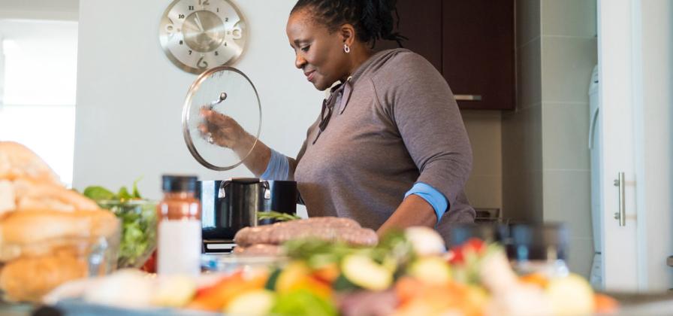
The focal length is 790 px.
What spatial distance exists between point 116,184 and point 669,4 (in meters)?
2.08

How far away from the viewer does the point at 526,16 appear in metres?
3.88

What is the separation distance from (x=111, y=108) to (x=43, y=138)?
5.80 m

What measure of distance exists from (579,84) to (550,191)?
0.53 metres

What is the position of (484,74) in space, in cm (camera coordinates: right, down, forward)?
(74, -42, 390)

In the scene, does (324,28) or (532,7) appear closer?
(324,28)

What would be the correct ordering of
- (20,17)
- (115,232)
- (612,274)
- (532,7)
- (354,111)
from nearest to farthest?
(115,232)
(354,111)
(612,274)
(532,7)
(20,17)

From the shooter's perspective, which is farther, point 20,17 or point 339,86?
point 20,17

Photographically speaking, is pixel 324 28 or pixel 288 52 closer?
pixel 324 28

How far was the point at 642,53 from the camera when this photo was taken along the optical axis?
2637 mm

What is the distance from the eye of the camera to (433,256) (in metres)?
0.51

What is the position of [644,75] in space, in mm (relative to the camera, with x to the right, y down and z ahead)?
(1030, -275, 2635)

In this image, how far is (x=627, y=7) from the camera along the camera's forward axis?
270 cm

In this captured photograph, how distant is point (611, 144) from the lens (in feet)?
8.81

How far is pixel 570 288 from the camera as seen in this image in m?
0.46

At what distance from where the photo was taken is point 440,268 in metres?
0.46

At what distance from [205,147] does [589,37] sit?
108 inches

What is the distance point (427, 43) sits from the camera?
3.85 m

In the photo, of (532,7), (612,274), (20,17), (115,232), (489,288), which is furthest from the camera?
(20,17)

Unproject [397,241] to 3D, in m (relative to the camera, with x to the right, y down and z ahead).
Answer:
(0.04, 0.06, 0.57)

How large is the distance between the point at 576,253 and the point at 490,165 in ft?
2.34

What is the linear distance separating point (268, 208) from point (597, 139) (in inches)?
90.7

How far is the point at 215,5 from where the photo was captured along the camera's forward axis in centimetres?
304
